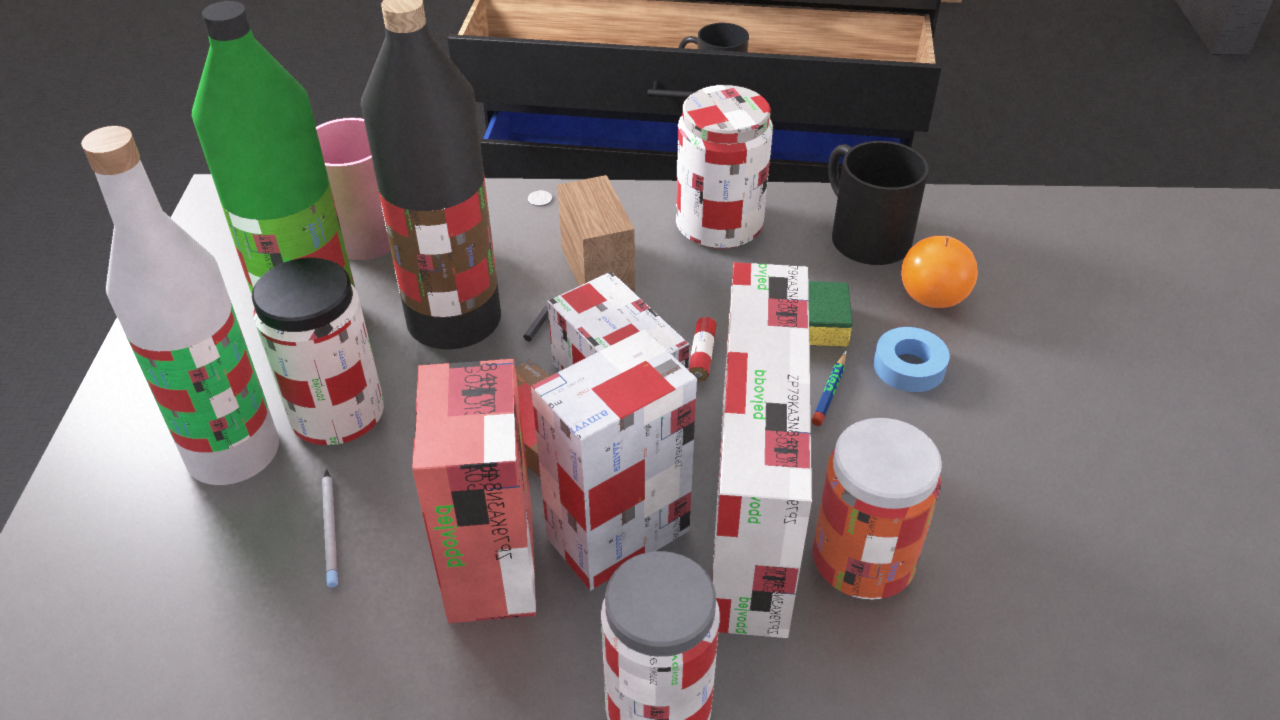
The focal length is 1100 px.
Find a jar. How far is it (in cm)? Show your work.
Position in the image: (318, 350)
Endpoints: (290, 260), (350, 440)
Size in pixels = sqrt((350 - 290)**2 + (440 - 260)**2) = 190 px
Physical size ~ 15.5 cm
Distance from the camera = focal length * physical size / size in pixels = 1100 * 15.5 / 190 = 89.7 cm
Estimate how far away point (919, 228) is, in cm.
111.6
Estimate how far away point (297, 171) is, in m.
0.861
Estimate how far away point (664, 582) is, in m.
0.653
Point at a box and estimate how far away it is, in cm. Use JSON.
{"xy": [763, 451], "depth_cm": 69.8}
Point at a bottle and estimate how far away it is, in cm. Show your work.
Position in the image: (180, 324)
Endpoints: (122, 326), (223, 280)
Size in pixels = sqrt((223 - 122)**2 + (326 - 280)**2) = 111 px
Physical size ~ 7.4 cm
Distance from the camera = focal length * physical size / size in pixels = 1100 * 7.4 / 111 = 73.3 cm
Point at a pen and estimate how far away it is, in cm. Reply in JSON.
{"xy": [329, 531], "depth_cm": 83.9}
